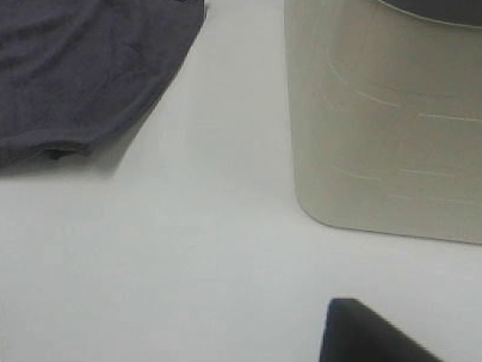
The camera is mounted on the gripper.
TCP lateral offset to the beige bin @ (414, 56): right by 5.5in
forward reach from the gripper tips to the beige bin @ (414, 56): 8.6in
